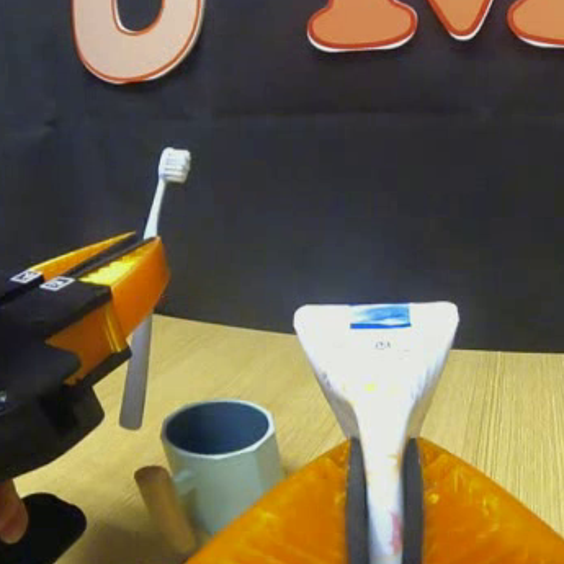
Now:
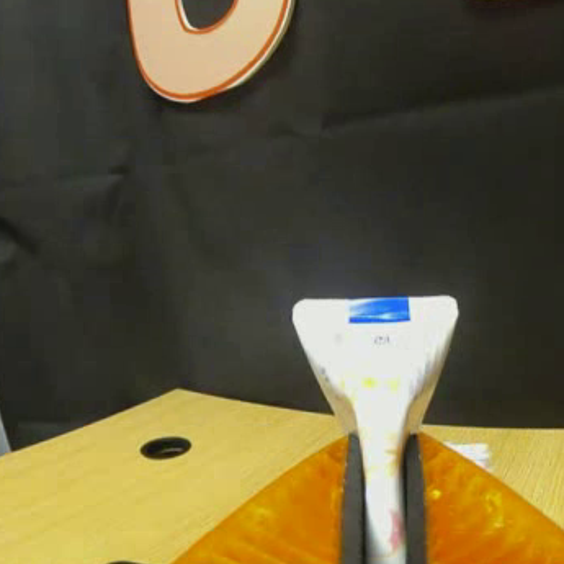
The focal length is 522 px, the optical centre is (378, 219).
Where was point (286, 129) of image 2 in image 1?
[184, 116]
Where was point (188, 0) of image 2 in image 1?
[122, 5]
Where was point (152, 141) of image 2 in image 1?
[83, 106]
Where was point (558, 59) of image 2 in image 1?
[363, 96]
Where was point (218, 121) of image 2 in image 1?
[135, 100]
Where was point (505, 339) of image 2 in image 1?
[315, 269]
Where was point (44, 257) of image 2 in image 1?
out of view
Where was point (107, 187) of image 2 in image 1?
[44, 140]
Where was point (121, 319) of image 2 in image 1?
[47, 243]
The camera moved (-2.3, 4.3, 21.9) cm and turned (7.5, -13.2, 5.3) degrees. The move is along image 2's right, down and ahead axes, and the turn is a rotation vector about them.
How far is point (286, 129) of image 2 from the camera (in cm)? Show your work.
In image 1: (184, 116)
Lens distortion: too large to triangulate
Depth ≈ 45.3 cm
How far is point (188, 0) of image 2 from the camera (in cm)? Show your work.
In image 1: (122, 5)
Lens distortion: too large to triangulate
Depth ≈ 48.6 cm
